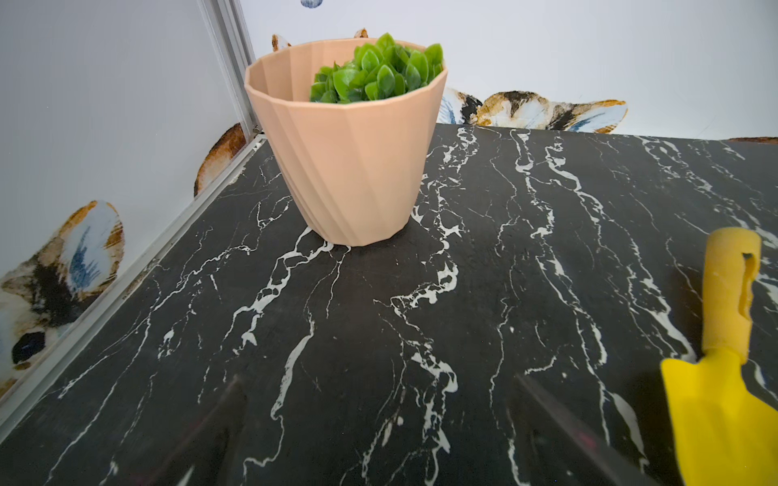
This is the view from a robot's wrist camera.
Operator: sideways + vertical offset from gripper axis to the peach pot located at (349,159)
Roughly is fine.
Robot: The gripper should go 2 centimeters to the left and 5 centimeters up.
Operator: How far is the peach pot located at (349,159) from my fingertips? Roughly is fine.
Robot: The peach pot is 12 centimeters away.
